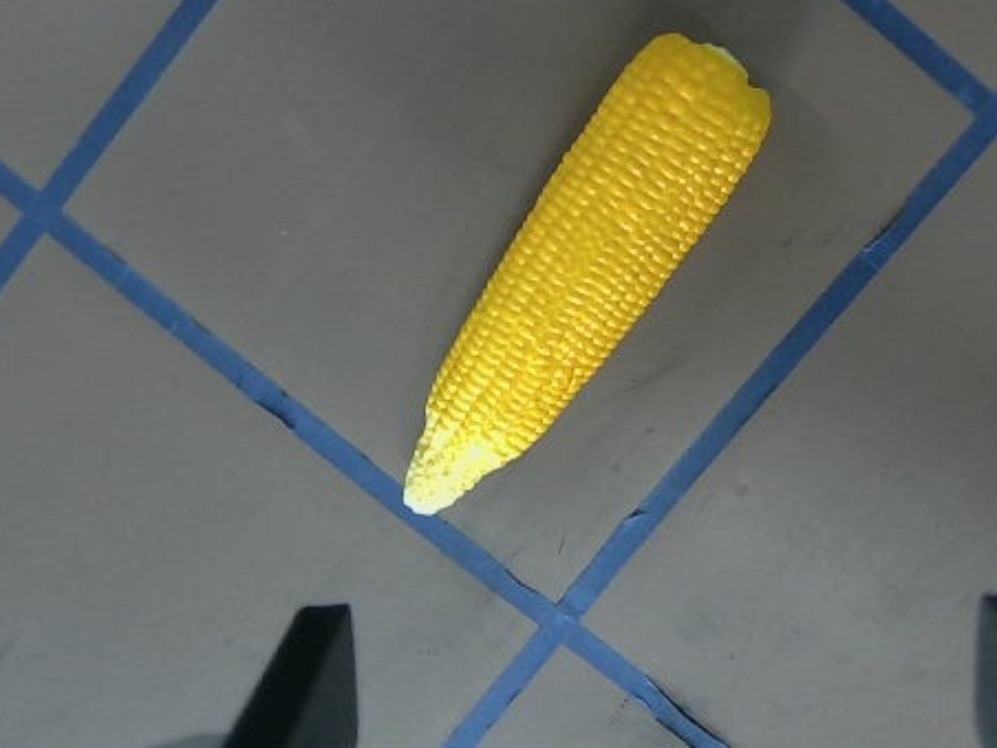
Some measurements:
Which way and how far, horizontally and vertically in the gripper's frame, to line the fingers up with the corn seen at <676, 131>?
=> right by 0.7 inches, then up by 3.1 inches
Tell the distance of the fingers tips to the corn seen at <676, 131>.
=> 7.0 inches
